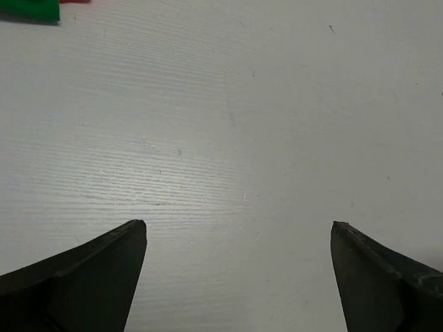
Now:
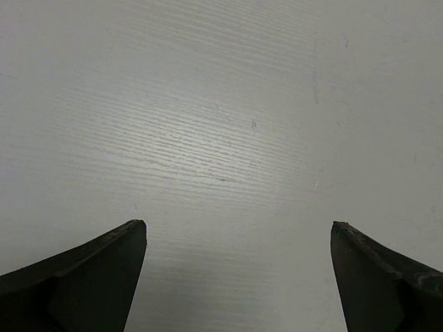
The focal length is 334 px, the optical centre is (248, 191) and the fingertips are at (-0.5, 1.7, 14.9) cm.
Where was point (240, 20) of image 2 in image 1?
[156, 64]
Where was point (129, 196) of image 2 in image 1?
[70, 232]
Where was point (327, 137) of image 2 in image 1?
[247, 154]
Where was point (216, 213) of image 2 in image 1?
[156, 235]
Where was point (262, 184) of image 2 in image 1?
[194, 203]
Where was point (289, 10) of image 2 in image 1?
[197, 51]
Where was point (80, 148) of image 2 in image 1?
[16, 193]
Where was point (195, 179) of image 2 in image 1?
[131, 207]
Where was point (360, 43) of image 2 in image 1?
[264, 72]
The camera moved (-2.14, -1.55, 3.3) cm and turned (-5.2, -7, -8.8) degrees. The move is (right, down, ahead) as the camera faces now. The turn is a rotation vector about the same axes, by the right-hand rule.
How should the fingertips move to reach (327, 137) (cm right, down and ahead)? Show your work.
In image 1: (247, 154)
Lens distortion: small
Without the rotation = (247, 154) rotated by (5.2, 7, 8.8) degrees = (296, 126)
Disparity in x = 296 - 327 = -31 px
Pixels from centre = 296 - 248 = 48 px
Depth = (focal length * move right - pixels from centre * move ahead) / disparity = (334 * (-2.14) - 48 * 3.3) / (-31) = (-714.76 - 158.4) / (-31) = -873.16 / (-31) = 28.2 cm
Right of the camera = (x - centre x) * depth / focal length = (327 - 248) * 28.2 / 334 = 6.7 cm
Down from the camera = (y - centre y) * depth / focal length = (137 - 191) * 28.2 / 334 = -4.6 cm
From the fingertips = (right, down, depth) - fingertips = (6.7, -4.6, 28.2) - (-0.5, 1.7, 14.9) = (7.2, -6.3, 13.3) cm
Would closing now pinch that exact spot? no
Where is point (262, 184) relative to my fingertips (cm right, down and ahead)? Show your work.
In image 1: (194, 203)
Lens distortion: small
Without the rotation = (194, 203) rotated by (5.2, 7, 8.8) degrees = (236, 168)
Disparity in x = 236 - 262 = -26 px
Pixels from centre = 236 - 248 = -12 px
Depth = (focal length * move right - pixels from centre * move ahead) / disparity = (334 * (-2.14) - (-12) * 3.3) / (-26) = (-714.76 - (-39.6)) / (-26) = -675.16 / (-26) = 26.0 cm
Right of the camera = (x - centre x) * depth / focal length = (262 - 248) * 26.0 / 334 = 1.1 cm
Down from the camera = (y - centre y) * depth / focal length = (184 - 191) * 26.0 / 334 = -0.5 cm
From the fingertips = (right, down, depth) - fingertips = (1.1, -0.5, 26.0) - (-0.5, 1.7, 14.9) = (1.6, -2.2, 11.1) cm
Would closing now pinch that exact spot? no
